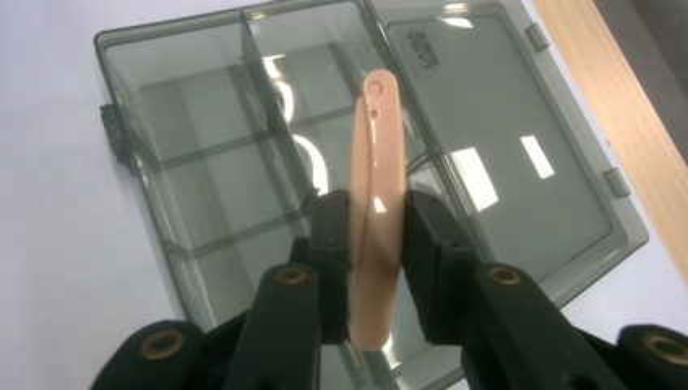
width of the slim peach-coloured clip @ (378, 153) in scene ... 1.3 centimetres
